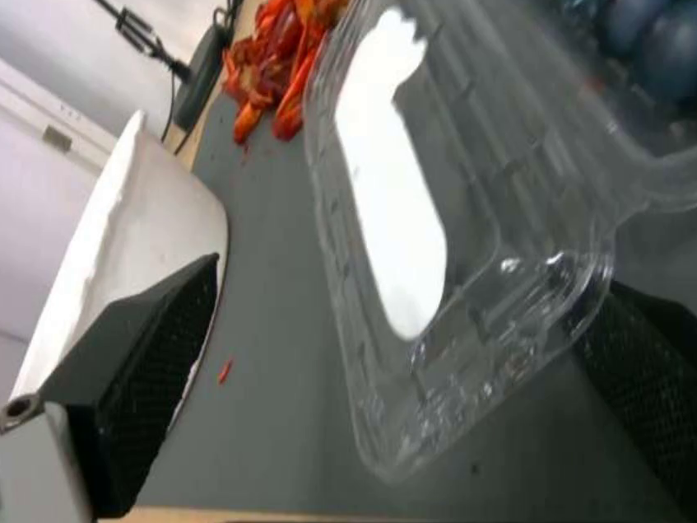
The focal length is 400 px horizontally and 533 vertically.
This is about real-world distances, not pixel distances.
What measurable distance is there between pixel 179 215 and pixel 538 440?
25.9 centimetres

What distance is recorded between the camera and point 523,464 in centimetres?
11.3

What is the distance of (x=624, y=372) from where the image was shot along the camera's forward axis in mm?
90

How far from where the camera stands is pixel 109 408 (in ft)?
0.225

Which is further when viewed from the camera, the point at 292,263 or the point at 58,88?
the point at 58,88

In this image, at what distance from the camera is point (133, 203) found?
261 mm

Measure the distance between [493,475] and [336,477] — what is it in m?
0.069

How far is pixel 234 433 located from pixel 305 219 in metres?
0.104

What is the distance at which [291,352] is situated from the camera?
8.49 inches

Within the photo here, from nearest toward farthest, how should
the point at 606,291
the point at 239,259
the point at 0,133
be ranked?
1. the point at 606,291
2. the point at 239,259
3. the point at 0,133

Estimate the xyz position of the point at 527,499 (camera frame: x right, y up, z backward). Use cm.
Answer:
(4.9, -4.9, -11.0)

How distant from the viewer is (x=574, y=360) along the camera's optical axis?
11.0cm

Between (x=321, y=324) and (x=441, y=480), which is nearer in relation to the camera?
(x=441, y=480)

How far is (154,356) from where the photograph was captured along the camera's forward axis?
0.083 metres

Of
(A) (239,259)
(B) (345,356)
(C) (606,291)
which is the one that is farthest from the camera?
(A) (239,259)

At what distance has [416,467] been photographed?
0.137m

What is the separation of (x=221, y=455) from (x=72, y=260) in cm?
26.5

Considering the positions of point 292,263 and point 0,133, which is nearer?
point 292,263

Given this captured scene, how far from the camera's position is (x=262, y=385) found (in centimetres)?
22.8

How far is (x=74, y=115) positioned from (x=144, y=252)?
2.241 feet

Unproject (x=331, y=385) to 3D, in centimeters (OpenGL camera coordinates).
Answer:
(-0.8, -4.3, -18.3)

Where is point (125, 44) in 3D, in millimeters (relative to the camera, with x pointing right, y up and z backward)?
(-443, 323, -786)

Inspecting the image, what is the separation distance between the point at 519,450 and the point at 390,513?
5.0 cm
